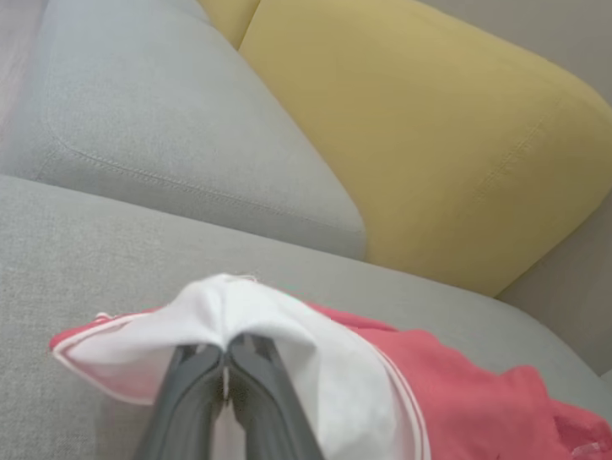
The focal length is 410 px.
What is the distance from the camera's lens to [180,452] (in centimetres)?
5.9

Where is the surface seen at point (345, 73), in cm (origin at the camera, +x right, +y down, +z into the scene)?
(8.3, -34.5, 98.2)

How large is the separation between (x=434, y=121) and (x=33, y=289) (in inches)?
27.44

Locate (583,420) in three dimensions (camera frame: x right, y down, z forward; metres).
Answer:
(0.240, 0.167, 0.391)

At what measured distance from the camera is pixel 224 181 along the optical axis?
56.1cm

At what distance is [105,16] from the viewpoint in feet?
2.71

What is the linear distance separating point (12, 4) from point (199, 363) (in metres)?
2.20

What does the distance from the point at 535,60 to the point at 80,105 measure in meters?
0.70

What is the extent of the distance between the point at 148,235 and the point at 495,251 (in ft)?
2.13

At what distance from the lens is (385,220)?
790mm

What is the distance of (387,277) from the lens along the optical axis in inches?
20.68

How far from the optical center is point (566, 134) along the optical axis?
2.225 feet

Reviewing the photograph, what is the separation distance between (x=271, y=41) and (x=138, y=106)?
841 mm

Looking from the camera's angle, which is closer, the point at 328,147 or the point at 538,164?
the point at 538,164

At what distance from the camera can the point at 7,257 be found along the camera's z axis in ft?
0.74

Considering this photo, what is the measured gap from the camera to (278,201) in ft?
2.01

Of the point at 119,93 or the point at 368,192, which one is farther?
the point at 368,192

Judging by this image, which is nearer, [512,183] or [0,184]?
[0,184]

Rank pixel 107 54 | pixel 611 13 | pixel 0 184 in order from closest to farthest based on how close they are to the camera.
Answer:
pixel 0 184 → pixel 107 54 → pixel 611 13

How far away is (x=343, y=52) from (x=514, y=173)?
0.51 meters

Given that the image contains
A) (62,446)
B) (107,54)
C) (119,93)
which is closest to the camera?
(62,446)

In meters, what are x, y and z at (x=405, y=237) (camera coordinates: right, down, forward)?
(0.167, 0.014, 0.760)

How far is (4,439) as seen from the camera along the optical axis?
15.1cm
